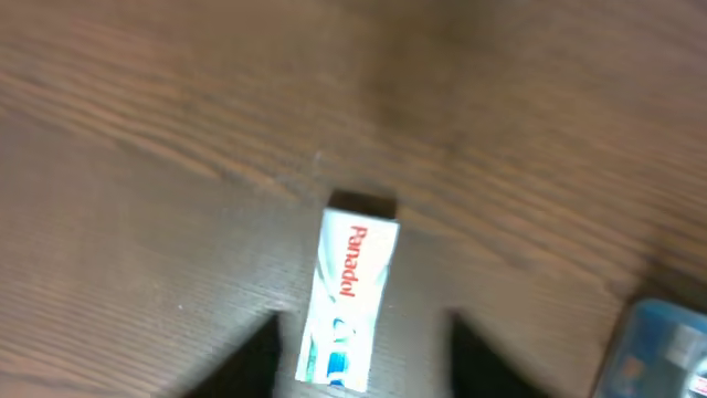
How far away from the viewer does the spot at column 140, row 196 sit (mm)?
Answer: around 265 millimetres
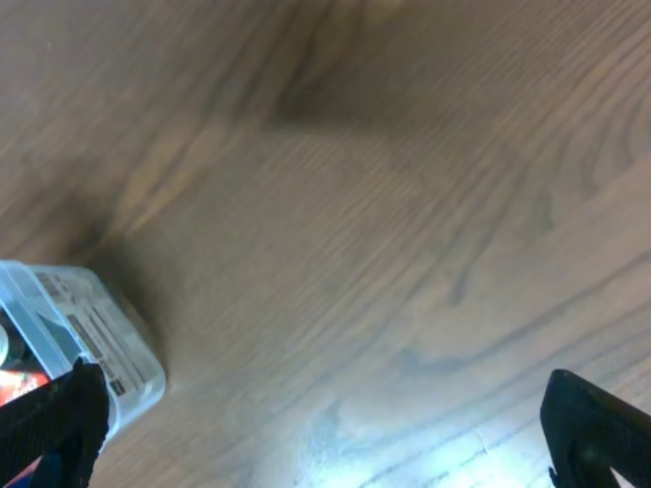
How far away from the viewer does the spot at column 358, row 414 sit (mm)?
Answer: around 288 millimetres
